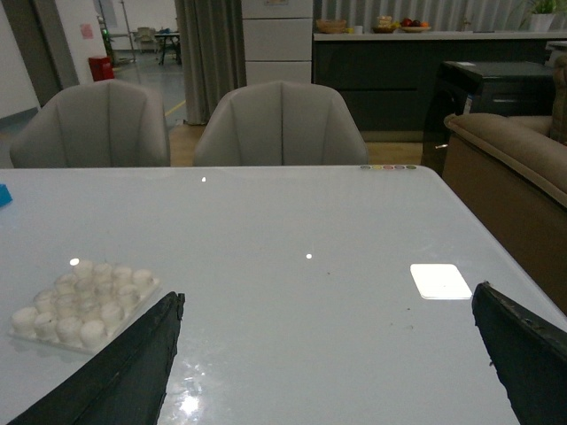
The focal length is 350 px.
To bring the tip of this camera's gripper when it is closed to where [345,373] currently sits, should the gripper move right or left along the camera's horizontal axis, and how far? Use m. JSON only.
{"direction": "right", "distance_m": 0.059}

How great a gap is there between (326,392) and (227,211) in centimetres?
42.2

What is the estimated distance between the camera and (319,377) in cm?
37.7

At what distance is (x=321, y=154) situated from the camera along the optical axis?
100.2cm

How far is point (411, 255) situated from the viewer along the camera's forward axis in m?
0.568

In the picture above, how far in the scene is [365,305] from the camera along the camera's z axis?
469 mm

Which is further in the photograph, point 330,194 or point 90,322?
point 330,194

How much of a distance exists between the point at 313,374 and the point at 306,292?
0.130 meters

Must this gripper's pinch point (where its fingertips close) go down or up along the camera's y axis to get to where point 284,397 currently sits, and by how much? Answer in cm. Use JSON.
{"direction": "down", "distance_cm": 16.2}

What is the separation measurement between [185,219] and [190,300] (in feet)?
0.772

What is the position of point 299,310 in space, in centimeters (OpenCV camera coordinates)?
(2.0, 12.3, 46.3)

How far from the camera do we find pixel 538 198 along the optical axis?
1.028 metres

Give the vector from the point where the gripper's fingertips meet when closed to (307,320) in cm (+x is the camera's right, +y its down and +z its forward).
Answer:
(2.3, 11.0, 34.6)

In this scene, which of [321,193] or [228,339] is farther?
[321,193]

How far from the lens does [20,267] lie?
54.6cm

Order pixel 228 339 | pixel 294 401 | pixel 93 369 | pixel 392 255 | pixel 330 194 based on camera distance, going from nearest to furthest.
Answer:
pixel 93 369
pixel 294 401
pixel 228 339
pixel 392 255
pixel 330 194

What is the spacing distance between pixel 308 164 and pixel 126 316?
701 mm

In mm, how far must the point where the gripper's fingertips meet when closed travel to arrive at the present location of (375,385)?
322

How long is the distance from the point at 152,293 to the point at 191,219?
21.7 cm

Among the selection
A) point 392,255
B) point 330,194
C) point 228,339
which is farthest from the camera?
point 330,194

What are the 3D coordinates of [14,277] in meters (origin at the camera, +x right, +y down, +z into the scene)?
(-0.403, 0.091, 0.523)

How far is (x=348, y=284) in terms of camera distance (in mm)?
507

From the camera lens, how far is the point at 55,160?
3.453ft

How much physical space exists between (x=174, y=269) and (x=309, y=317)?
0.737 ft

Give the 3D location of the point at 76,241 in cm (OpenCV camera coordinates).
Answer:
(-36.3, 4.3, 61.3)

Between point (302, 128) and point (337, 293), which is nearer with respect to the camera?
point (337, 293)

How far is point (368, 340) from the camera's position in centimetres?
41.9
